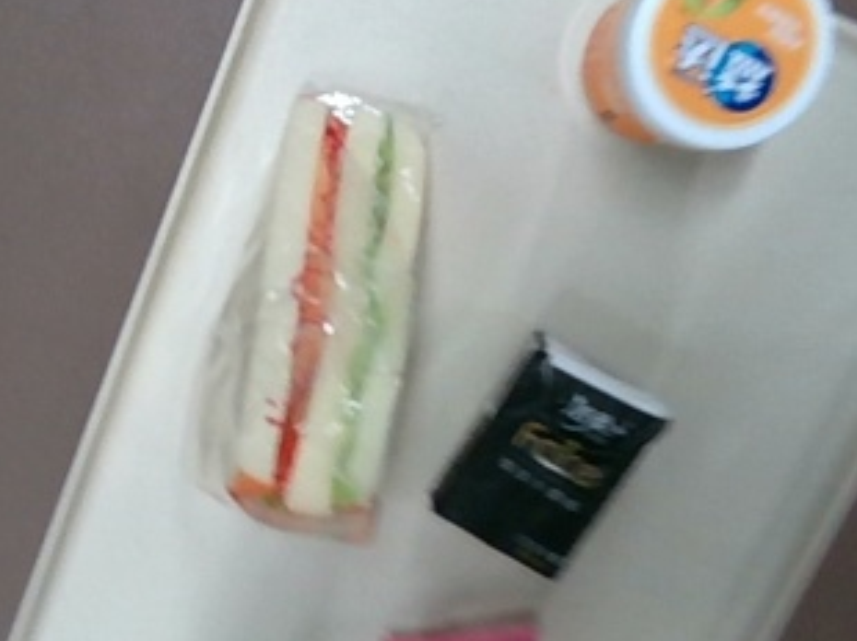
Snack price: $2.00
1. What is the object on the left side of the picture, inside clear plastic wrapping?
A layered sandwich
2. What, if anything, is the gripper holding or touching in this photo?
Nothing; no gripper is visible
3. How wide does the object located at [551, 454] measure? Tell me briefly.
5.0 centimetres
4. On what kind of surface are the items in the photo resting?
A pale, off-white tray
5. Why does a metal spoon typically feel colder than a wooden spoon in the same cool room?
Metal conducts heat away from the hand more quickly than wood does.
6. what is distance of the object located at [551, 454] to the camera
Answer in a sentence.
Its depth is about 36.6 centimetres.
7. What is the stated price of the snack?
$2.00
